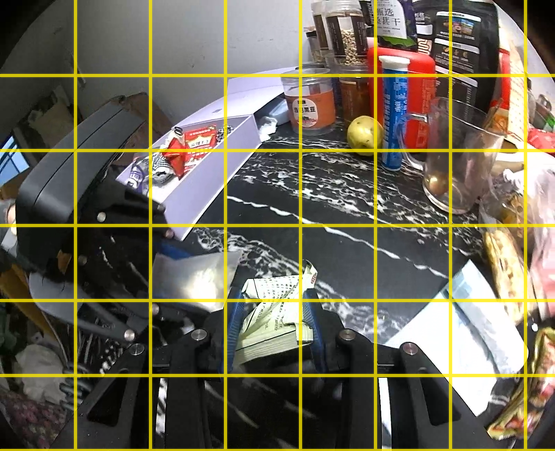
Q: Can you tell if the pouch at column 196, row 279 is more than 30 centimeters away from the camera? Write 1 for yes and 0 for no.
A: 0
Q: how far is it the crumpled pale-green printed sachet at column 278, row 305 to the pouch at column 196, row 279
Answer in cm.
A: ~8.2 centimeters
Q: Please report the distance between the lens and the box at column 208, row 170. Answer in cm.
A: ~25.8 centimeters
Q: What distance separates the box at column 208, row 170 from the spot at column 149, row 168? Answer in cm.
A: ~14.7 centimeters
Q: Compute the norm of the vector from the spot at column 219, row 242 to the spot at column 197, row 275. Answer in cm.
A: ~7.0 centimeters
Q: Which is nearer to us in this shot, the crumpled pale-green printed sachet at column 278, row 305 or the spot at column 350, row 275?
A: The crumpled pale-green printed sachet at column 278, row 305
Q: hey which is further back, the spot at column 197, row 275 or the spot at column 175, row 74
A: The spot at column 175, row 74
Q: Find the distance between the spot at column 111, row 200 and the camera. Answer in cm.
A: ~13.3 centimeters
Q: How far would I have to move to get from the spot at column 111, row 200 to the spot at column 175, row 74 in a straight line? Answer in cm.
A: ~82.5 centimeters
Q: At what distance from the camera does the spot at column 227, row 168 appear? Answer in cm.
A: ~29.1 centimeters
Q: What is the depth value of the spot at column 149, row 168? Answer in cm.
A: ~31.3 centimeters
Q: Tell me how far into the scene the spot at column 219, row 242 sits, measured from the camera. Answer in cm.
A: ~22.8 centimeters
